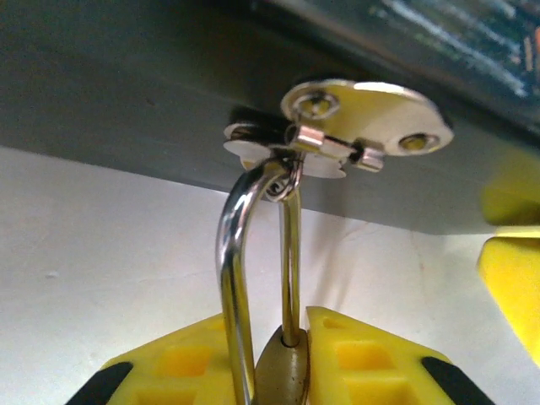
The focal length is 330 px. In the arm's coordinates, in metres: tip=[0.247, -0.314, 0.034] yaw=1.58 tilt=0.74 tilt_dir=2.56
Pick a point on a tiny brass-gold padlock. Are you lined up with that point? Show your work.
Tiny brass-gold padlock: pixel (283, 375)
Where the gripper would land, going straight down: (276, 325)
Error right in the picture ≈ -0.005 m (as if seen from straight overhead; perspective puts the point's pixel right of the landing spot)
Error up in the picture ≈ -0.008 m
Picture right, in the arm's axes = (cos(yaw), sin(yaw)) = (cos(1.58), sin(1.58)) = (-0.009, 1.000)
Picture up, in the arm's axes = (-sin(yaw), cos(yaw)) = (-1.000, -0.009)
Move = error right × picture right + error up × picture up = -0.005 × (-0.009, 1.000) + (-0.008) × (-1.000, -0.009) = (0.008, -0.005) m
New position = tip + move = (0.247, -0.314) + (0.008, -0.005) = (0.255, -0.319) m
Distance to move = √(0.008² + (-0.005)²) = 0.009 m
Lined up (within 0.02 m)? 0.009 < 0.02, so yes
